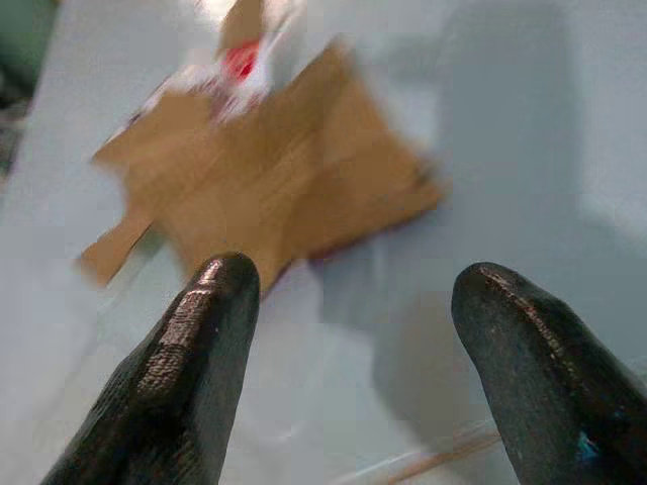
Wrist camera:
- the camera and the spot at (500, 444) less than 2 in apart? True or false?
- False
- Check: the spot at (378, 51) nearer than 20 in to camera? True or false?
- True
- If you measured straight from the spot at (588, 19) to the spot at (604, 177) with a ruler, what would you get, in inches?
- 2.6 in
- Is the spot at (303, 431) further back in the scene than the spot at (588, 19)? True or false?
- False
- Length of the straight line joining the spot at (80, 432) and the spot at (378, 51), in inches?
- 6.6 in
